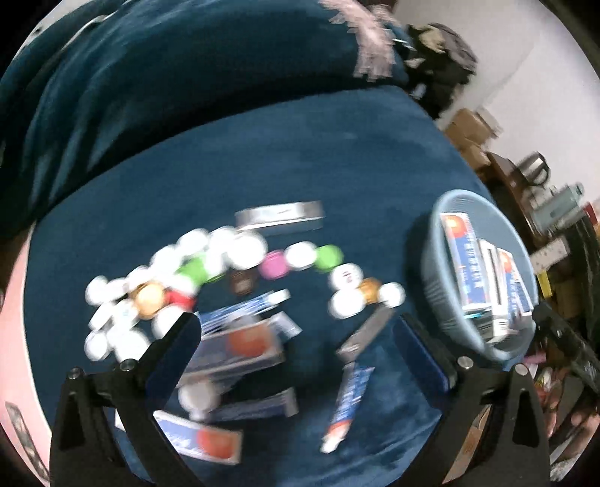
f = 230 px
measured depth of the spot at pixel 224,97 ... 330 millimetres.
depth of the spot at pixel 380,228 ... 314 millimetres.
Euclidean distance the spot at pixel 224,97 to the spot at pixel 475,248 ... 450 millimetres.
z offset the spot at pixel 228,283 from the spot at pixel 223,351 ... 62 millimetres.
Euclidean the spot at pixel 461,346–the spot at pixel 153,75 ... 599 millimetres.
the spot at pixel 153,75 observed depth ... 220 millimetres.
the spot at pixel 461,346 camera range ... 244 millimetres.
